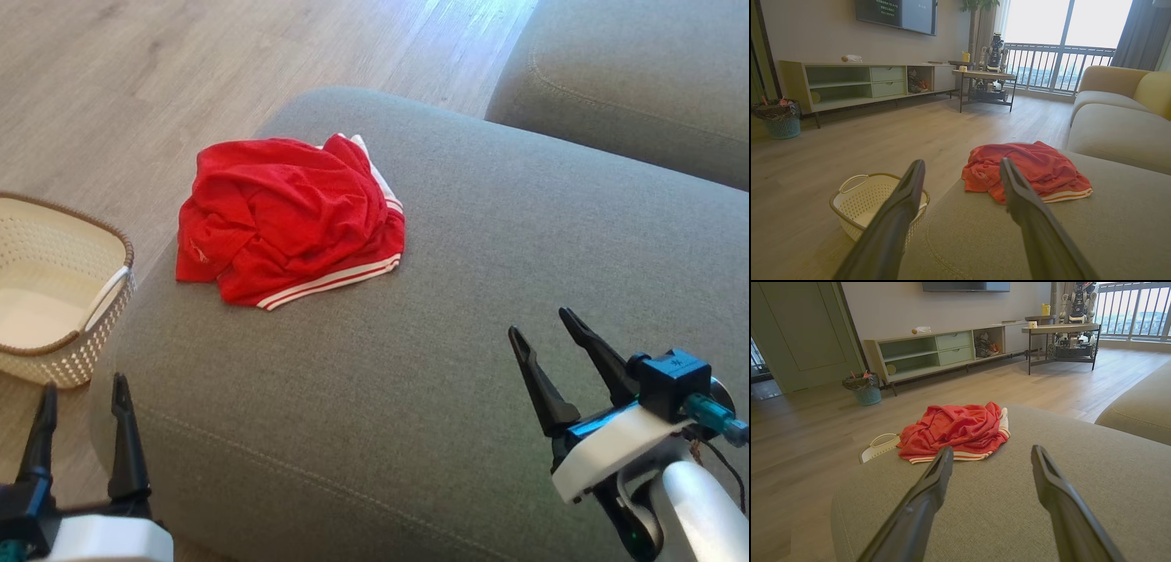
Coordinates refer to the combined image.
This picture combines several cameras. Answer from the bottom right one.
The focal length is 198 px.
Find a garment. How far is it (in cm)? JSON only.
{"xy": [957, 429], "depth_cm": 34.9}
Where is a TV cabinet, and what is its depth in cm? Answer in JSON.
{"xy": [941, 351], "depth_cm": 191.6}
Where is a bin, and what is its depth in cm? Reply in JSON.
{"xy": [863, 389], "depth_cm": 153.7}
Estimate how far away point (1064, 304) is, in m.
2.360
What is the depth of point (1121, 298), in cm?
275.6
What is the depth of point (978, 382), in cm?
199.5
